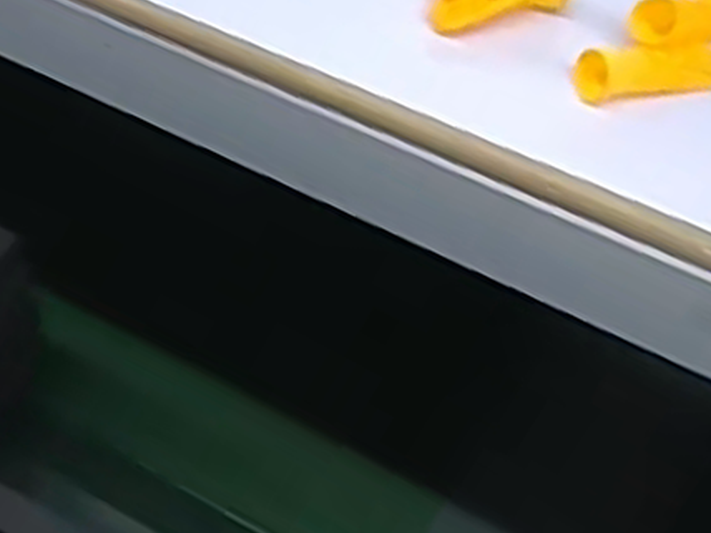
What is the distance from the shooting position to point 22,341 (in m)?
0.762

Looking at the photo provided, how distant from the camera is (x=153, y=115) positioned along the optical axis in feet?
2.659

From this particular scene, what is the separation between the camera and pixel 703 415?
89.7 cm

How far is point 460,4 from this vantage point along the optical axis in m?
0.498

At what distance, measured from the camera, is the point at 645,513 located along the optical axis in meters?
0.902

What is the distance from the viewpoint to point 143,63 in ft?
2.598
